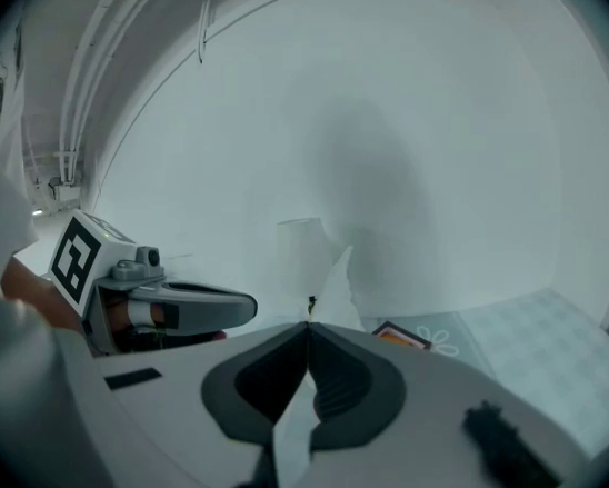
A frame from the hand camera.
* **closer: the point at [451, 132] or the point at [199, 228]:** The point at [451, 132]
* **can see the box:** Yes
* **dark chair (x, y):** Not in view
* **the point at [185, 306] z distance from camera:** 10.4 cm
